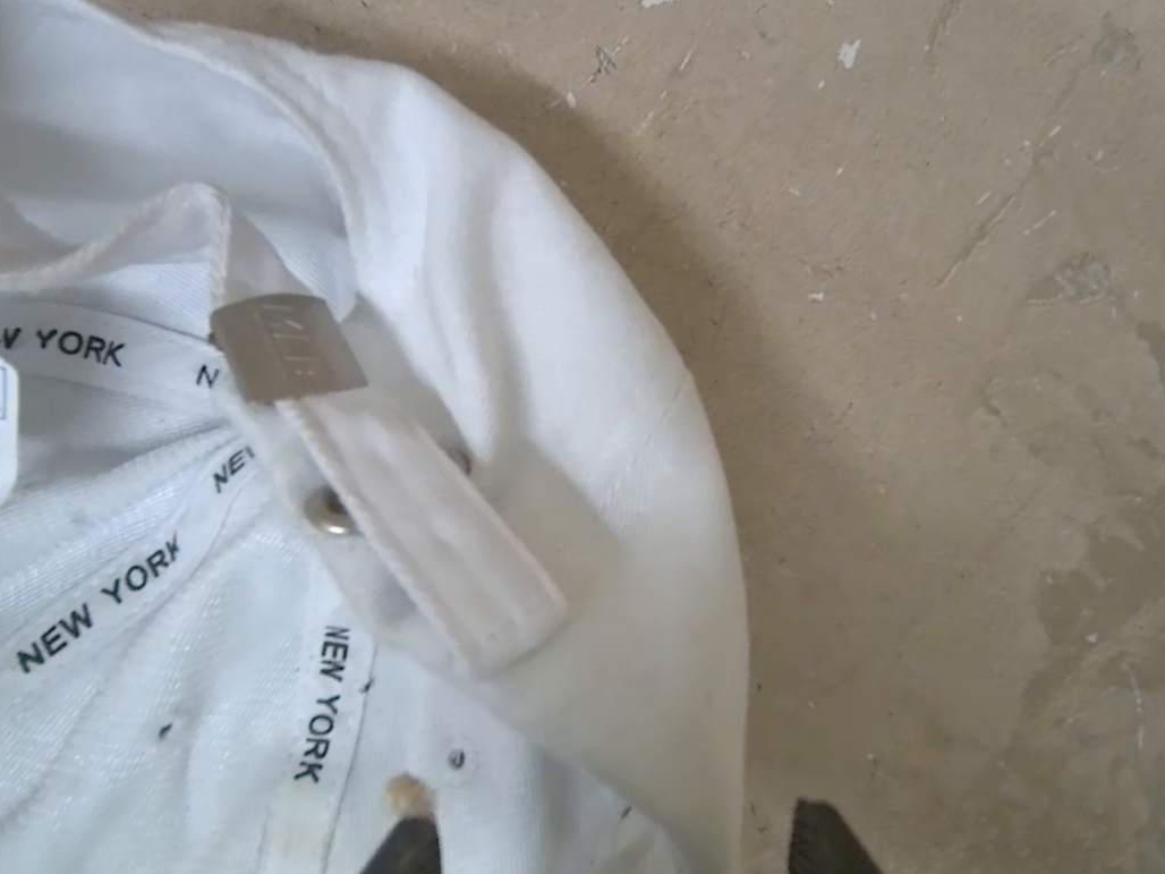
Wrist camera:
Am I right that the metal buckle is wider than 0.04 metres?
Answer:
No
I'm wondering how far the metal buckle at pixel (x=291, y=348) is from the white strap at pixel (x=427, y=546).
Answer:
Just about 0.041 metres.
